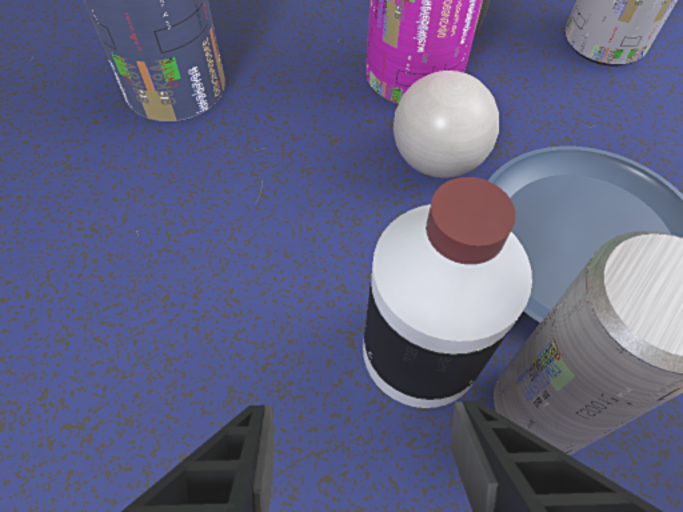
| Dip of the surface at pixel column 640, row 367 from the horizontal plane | 89 deg |
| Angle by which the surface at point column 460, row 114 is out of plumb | 56 deg |
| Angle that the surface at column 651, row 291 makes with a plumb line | 90 deg |
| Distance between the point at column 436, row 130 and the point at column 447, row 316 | 5.9 inches |
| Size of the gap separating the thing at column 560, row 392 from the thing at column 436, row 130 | 4.6 inches |
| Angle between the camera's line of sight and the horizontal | 59 deg |
